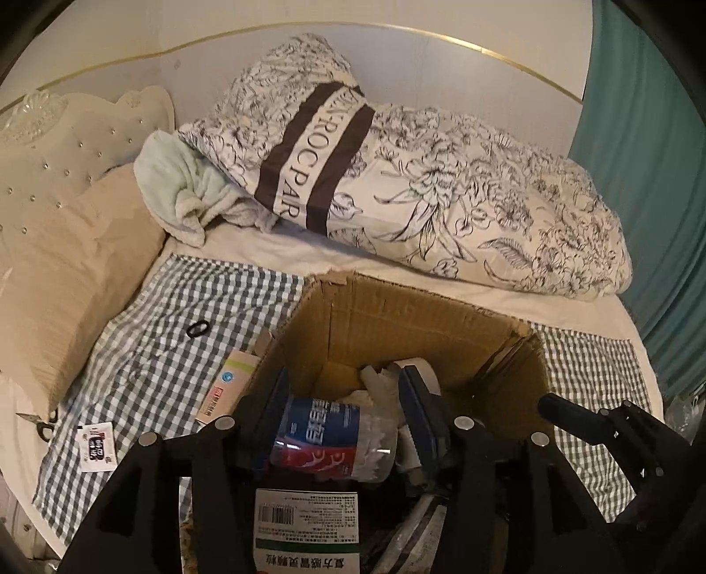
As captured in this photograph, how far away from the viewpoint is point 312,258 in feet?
1.67

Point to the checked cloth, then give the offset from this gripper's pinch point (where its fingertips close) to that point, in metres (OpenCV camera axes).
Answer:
[146,353], offset (-0.280, 0.037, 0.181)

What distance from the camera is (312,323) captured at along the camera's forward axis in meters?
0.25

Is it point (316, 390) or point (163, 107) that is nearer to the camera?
point (316, 390)

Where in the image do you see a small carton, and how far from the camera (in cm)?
(225, 384), 28.8 cm

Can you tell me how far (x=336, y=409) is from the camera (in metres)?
0.19

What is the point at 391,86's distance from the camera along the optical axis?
821 millimetres

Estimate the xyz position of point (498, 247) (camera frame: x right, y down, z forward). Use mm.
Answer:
(280, -99, 425)

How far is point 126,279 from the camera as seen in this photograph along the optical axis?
356 millimetres

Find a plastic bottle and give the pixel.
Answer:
[330,437]

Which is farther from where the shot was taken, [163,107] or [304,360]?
[163,107]

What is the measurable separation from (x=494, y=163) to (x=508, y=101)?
62.5cm

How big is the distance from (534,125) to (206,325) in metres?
1.34

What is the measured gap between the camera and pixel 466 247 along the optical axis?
0.42 m

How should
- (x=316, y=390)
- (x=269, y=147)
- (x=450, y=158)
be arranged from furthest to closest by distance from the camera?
(x=450, y=158) → (x=269, y=147) → (x=316, y=390)

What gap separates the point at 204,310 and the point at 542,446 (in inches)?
16.60

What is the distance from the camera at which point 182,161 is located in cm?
44.8

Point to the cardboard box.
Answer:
[397, 318]

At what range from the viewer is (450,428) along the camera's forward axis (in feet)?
0.26

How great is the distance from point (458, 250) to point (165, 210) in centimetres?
54.9

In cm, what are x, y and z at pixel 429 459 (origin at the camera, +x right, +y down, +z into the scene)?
(2.8, 5.0, 7.3)
